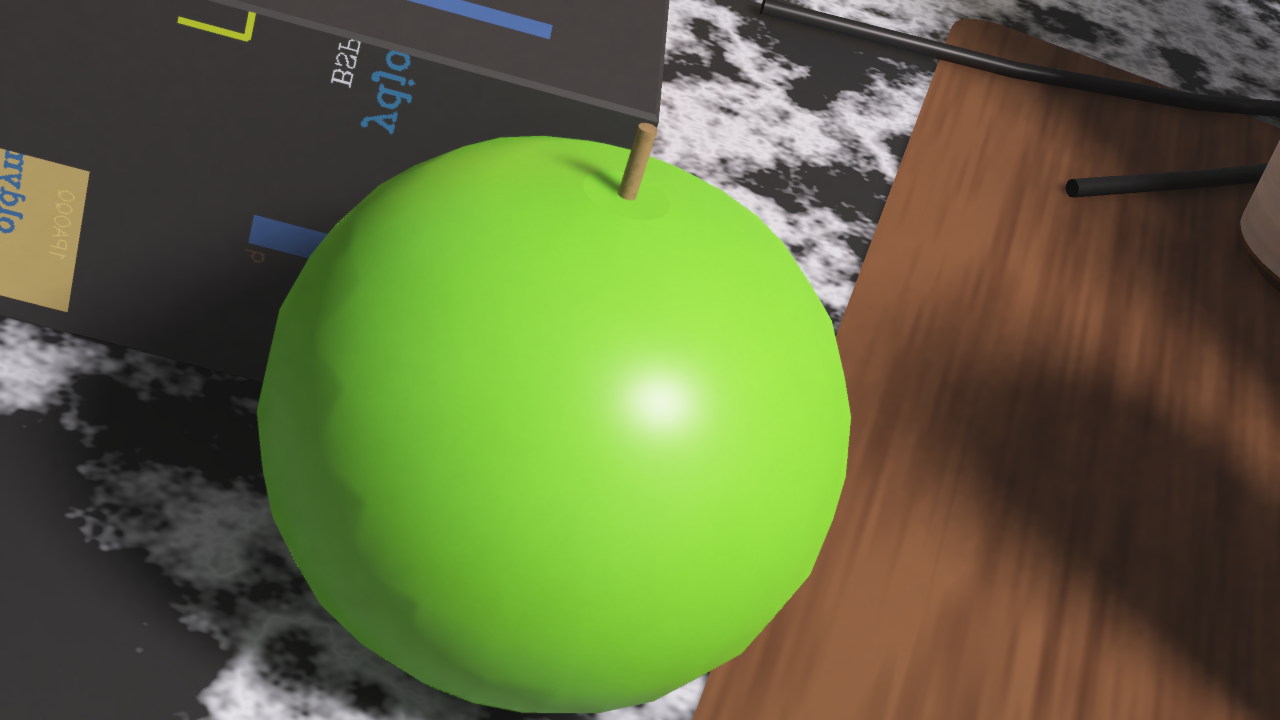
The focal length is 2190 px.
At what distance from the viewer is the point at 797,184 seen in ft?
1.532

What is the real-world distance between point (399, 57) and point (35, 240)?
0.068 metres

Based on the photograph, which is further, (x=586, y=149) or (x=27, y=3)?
(x=27, y=3)

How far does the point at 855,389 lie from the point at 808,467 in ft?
0.409

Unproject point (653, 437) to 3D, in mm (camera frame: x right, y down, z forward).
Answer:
(2, 9, 266)

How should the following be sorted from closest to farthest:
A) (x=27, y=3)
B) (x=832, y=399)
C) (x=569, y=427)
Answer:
(x=569, y=427) → (x=832, y=399) → (x=27, y=3)

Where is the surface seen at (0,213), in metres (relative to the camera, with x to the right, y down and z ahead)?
(-0.100, -0.023, 0.342)

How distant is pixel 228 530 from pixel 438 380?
0.241 ft

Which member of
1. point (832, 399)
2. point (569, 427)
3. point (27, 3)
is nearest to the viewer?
point (569, 427)

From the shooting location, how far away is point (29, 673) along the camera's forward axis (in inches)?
11.48

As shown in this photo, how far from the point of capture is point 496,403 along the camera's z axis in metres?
0.264

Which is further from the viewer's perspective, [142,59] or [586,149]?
[142,59]

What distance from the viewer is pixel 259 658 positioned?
30.6 centimetres

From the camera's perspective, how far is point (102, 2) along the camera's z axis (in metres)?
0.322

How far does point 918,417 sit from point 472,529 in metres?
0.154

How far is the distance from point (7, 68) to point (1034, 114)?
0.278m

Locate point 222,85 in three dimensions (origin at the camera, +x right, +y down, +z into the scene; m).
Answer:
(-0.063, -0.041, 0.328)

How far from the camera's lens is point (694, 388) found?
26.9 centimetres

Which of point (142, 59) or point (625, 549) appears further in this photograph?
point (142, 59)

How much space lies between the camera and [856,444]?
0.390 metres

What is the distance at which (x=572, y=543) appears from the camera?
0.267 meters

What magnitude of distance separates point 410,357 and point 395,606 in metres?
0.033

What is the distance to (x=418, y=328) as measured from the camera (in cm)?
27.0
